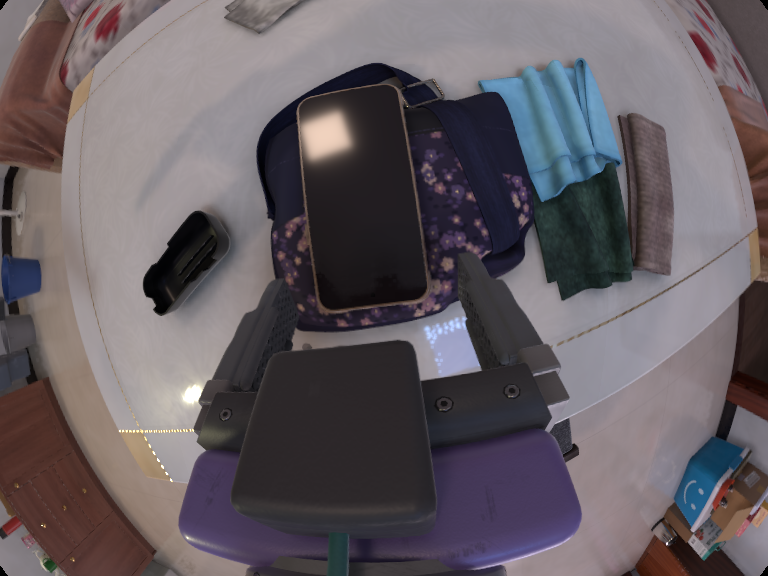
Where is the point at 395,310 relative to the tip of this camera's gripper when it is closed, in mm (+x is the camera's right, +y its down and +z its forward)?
(14, 17, 48)

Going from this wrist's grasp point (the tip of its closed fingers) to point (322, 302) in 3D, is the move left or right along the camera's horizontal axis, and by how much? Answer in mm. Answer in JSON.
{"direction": "left", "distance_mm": 37}

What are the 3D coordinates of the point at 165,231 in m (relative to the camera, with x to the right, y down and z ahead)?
(-0.241, -0.062, 0.247)

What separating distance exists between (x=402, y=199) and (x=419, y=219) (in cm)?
1.8

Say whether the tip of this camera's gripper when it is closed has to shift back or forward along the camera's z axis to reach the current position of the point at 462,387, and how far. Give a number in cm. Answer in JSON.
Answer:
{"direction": "back", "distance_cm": 9.0}

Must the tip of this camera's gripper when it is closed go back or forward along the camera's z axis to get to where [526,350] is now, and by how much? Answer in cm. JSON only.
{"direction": "back", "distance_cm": 7.4}

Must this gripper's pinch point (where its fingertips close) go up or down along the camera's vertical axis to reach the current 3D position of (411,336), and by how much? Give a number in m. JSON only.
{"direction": "down", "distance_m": 0.043}

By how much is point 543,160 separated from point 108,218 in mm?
518

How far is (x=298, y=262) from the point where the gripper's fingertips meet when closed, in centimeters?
7.5

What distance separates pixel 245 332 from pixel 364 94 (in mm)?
181

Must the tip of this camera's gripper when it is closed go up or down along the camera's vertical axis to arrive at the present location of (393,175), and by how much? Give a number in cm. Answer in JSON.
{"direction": "up", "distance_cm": 7.6}

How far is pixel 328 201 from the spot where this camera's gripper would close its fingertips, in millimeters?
74

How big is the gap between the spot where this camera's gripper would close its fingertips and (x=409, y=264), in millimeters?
43

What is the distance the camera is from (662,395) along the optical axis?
0.721 meters

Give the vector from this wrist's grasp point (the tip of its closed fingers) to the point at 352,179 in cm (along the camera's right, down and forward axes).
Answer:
(-1.6, -7.4, 2.8)

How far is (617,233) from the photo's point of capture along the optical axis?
0.211 metres

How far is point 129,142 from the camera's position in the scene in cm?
23.6

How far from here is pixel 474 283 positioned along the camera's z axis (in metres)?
0.123

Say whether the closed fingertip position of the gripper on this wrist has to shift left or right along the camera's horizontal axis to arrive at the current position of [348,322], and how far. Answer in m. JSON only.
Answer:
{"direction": "left", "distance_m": 0.020}

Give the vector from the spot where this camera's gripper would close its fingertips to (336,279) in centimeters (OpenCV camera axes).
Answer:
(-2.7, -0.5, 3.6)
